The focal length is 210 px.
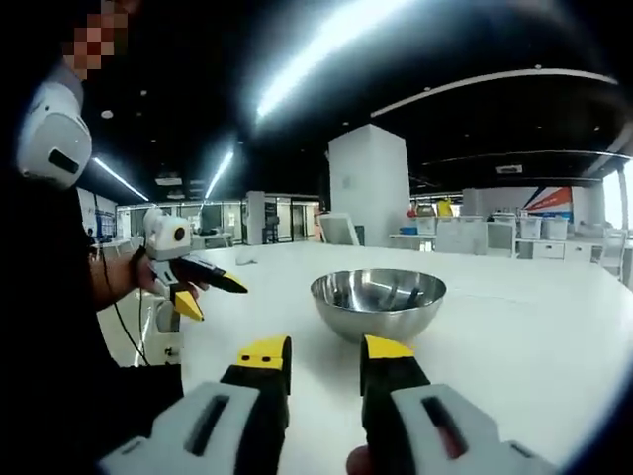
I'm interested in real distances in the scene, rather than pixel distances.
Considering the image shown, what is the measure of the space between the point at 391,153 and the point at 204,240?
5219mm

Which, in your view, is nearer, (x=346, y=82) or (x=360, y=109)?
(x=346, y=82)

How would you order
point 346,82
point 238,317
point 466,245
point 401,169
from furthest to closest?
point 401,169 > point 346,82 > point 466,245 > point 238,317

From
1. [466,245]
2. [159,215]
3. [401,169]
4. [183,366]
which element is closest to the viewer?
[183,366]

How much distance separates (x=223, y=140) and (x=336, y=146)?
2.277 m

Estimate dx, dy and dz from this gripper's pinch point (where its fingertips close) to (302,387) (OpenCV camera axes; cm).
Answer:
(-3.8, 11.2, 6.2)

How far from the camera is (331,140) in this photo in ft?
12.348

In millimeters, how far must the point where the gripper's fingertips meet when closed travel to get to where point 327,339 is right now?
199

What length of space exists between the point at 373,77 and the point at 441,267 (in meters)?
2.549

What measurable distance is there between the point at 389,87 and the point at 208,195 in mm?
5924

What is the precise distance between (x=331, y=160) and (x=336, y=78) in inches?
69.61

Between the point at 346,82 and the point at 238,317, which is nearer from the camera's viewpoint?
the point at 238,317

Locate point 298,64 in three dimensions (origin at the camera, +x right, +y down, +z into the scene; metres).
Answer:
(-0.324, -1.998, 1.773)

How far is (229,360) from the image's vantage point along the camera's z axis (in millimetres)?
228

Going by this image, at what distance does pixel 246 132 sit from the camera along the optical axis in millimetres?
3329

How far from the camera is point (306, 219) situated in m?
6.341

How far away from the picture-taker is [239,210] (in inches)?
246.28

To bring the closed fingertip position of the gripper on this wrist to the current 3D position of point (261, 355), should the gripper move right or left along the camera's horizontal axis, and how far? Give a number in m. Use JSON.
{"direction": "left", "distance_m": 0.039}

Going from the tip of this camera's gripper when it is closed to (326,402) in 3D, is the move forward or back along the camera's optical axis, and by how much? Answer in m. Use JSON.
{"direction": "forward", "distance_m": 0.038}

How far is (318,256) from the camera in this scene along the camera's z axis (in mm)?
1144

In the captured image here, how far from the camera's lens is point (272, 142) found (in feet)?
12.909

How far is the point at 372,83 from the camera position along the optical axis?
2.173 m

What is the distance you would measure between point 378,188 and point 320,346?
120.93 inches

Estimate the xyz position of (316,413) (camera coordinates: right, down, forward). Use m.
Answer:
(-0.010, 0.169, 0.150)

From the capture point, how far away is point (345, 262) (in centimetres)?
94.1

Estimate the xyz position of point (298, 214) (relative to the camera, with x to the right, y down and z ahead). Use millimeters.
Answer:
(-859, -738, 6320)

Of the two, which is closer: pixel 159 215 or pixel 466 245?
pixel 159 215
